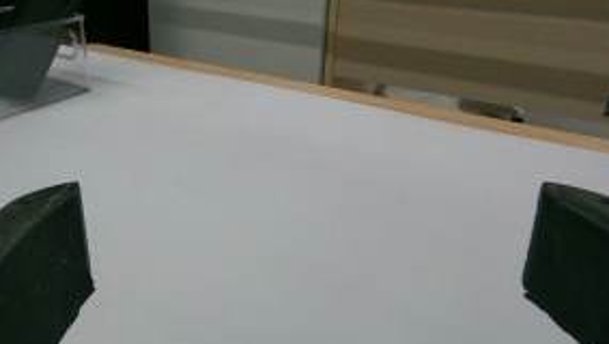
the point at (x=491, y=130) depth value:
46 cm
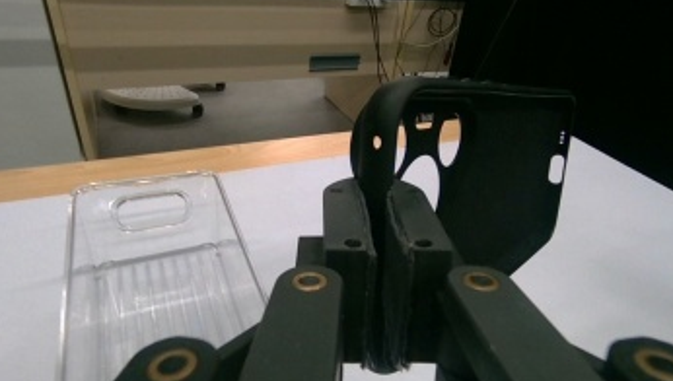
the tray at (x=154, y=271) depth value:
33 cm
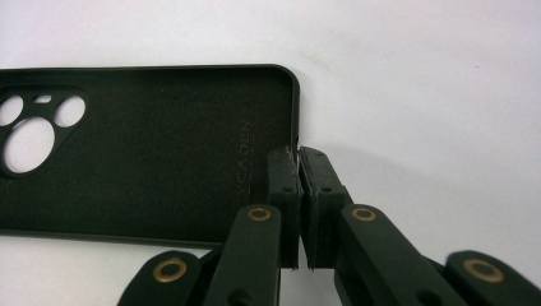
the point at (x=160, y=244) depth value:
10 cm
